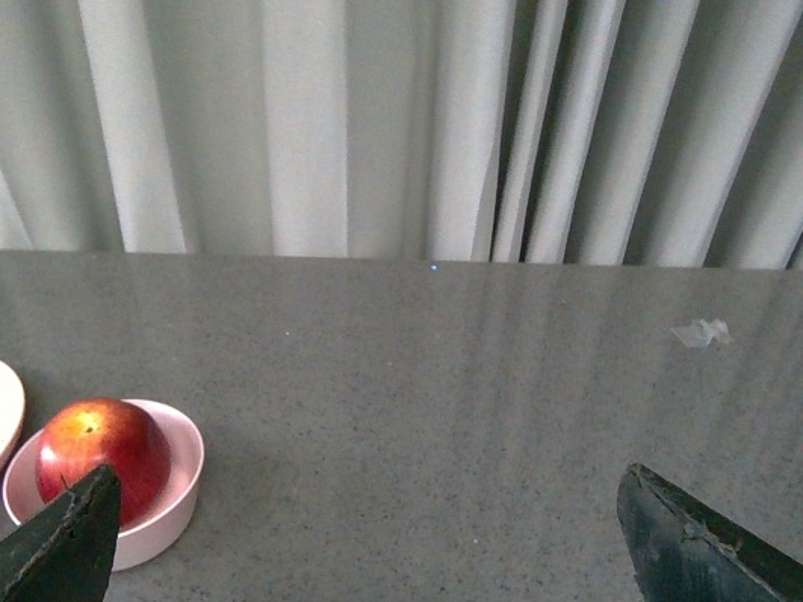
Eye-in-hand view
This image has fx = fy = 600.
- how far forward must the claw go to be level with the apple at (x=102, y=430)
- 19.4 centimeters more.
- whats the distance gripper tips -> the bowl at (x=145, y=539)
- 28.2 centimeters.
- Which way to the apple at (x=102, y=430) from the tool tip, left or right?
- That's left.
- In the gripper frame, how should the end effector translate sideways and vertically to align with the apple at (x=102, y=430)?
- It's 13.2 centimeters to the left and 14.2 centimeters down.
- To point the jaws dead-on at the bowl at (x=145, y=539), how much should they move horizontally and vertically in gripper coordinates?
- The in-plane displacement from the gripper axis to the bowl at (x=145, y=539) amounts to 10.8 centimeters to the left and 19.9 centimeters down.
